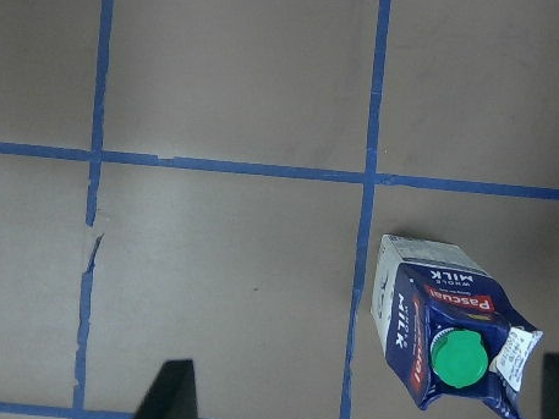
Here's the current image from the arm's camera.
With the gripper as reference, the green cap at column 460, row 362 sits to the right.
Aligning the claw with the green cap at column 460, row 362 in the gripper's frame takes 2.6 in to the right and 2.8 in down.
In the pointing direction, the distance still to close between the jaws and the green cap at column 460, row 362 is 6.3 in.
